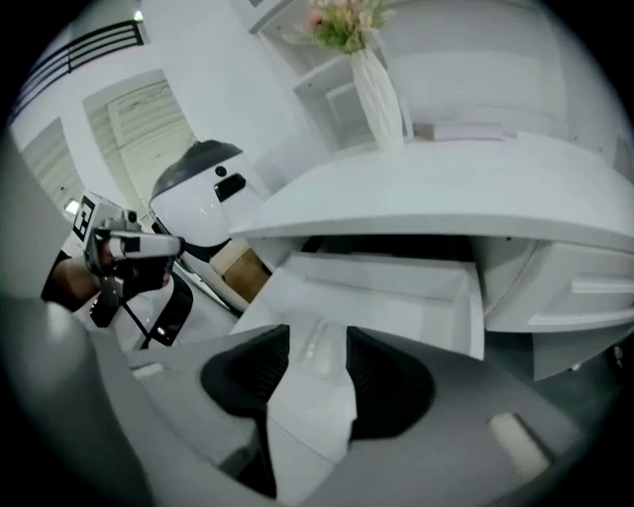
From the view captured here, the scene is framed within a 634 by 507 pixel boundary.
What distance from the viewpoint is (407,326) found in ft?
0.70

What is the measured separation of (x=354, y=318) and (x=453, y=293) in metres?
0.18

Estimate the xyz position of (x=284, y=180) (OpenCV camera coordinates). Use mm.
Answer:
(-214, -464, 908)

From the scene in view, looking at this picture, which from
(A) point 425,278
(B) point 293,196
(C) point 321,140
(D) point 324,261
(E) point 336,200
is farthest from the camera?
(C) point 321,140

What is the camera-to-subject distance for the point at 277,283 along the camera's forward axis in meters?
0.32

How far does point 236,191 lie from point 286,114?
0.47 meters

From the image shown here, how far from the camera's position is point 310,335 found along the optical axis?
0.897 ft

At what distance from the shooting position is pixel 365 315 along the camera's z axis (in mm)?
264

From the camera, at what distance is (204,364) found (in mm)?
40

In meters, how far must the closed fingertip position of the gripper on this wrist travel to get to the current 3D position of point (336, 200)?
0.13

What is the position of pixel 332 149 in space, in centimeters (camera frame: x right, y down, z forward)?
(5.5, -38.4, 49.2)

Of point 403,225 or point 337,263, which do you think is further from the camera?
point 337,263

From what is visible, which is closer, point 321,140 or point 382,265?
point 382,265

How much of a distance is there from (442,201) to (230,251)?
0.49 m

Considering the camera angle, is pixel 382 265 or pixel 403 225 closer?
pixel 403 225

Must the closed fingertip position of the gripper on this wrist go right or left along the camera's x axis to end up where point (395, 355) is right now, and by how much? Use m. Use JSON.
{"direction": "right", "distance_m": 0.043}

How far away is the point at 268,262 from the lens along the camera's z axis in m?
0.33

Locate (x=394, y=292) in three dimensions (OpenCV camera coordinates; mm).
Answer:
(148, 78, 264)

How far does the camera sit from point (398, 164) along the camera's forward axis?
184mm

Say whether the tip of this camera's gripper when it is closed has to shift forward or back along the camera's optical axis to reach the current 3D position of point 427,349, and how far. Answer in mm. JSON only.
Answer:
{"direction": "back", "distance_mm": 53}

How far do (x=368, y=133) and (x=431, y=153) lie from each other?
1.508ft

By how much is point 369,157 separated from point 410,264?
0.746ft

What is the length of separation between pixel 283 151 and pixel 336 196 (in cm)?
80.7

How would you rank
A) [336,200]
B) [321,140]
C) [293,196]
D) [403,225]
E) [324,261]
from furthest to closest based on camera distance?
[321,140]
[324,261]
[293,196]
[336,200]
[403,225]

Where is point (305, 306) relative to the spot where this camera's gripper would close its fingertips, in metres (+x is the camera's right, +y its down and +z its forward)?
(-0.021, 0.071, 0.222)

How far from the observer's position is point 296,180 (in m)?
0.38

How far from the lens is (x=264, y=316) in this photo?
0.937 feet
